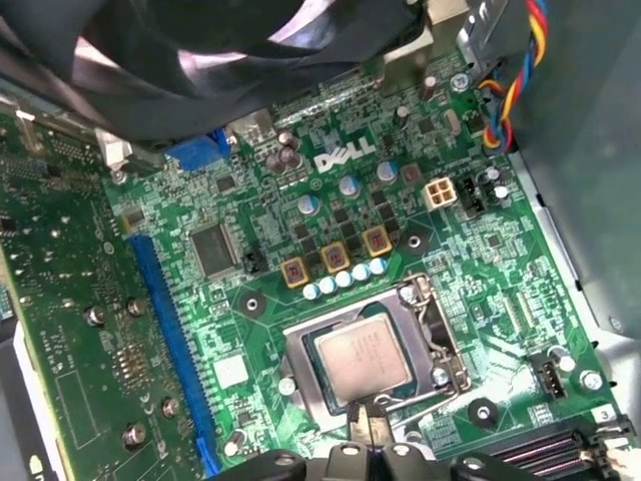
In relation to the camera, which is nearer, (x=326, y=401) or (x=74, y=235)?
(x=74, y=235)

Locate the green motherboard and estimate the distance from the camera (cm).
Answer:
(299,271), 16.6 cm

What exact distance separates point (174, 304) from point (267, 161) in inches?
2.99

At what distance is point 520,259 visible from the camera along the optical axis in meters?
0.16

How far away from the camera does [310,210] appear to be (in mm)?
168

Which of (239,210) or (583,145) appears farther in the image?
(239,210)

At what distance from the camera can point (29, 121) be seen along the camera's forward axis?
13.7 centimetres

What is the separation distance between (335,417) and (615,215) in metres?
0.13

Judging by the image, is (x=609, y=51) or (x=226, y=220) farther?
(x=226, y=220)

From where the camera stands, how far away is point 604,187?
0.13 m

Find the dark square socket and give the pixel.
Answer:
[374, 363]

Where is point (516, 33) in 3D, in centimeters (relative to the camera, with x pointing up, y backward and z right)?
(7.7, -14.3, 7.1)

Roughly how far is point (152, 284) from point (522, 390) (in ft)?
0.53

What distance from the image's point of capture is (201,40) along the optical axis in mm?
86

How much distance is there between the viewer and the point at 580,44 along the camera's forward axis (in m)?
0.11

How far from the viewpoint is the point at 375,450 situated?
107 mm

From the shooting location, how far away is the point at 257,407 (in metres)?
0.17

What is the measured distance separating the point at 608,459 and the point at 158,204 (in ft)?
0.68

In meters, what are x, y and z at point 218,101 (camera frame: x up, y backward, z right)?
(0.044, -0.120, -0.031)
